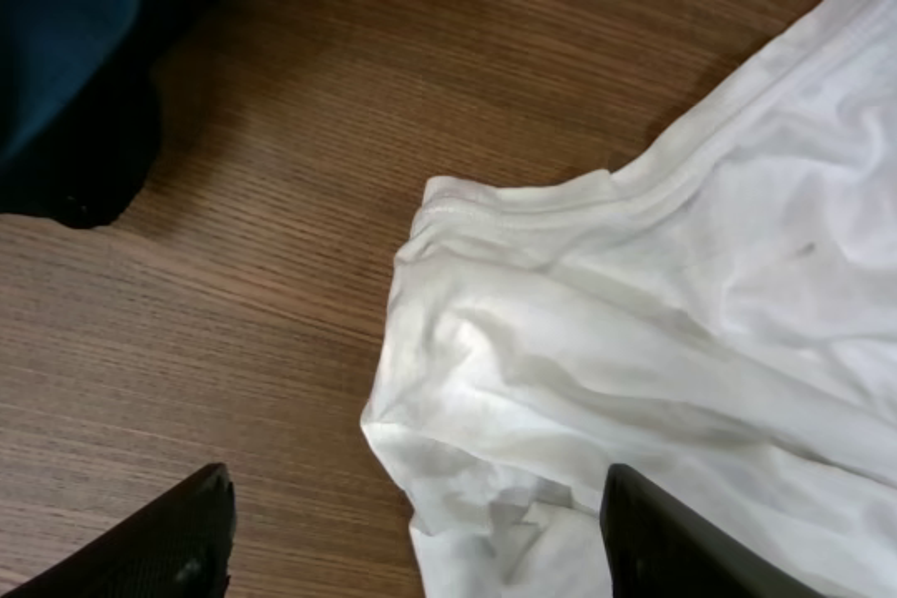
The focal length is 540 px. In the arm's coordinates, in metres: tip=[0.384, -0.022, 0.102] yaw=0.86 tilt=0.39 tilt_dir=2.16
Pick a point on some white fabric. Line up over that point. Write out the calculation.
White fabric: at (675, 316)
Where the gripper would land: (389, 367)
Gap right in the image ≈ 0.116 m
Gap up in the image ≈ 0.019 m
Image right, in the arm's axes = (cos(yaw), sin(yaw)) = (cos(0.86), sin(0.86)) = (0.652, 0.758)
Image up, in the arm's axes = (-sin(yaw), cos(yaw)) = (-0.758, 0.652)
Move = gap right · image right + gap up · image up = 0.116 · (0.652, 0.758) + 0.019 · (-0.758, 0.652) = (0.061, 0.100) m
Goal = tip + move = (0.384, -0.022) + (0.061, 0.100) = (0.445, 0.078) m
Distance to move = √(0.061² + 0.100²) = 0.117 m
Lined up already (within 0.02 m)? 0.117 ≥ 0.02, so no
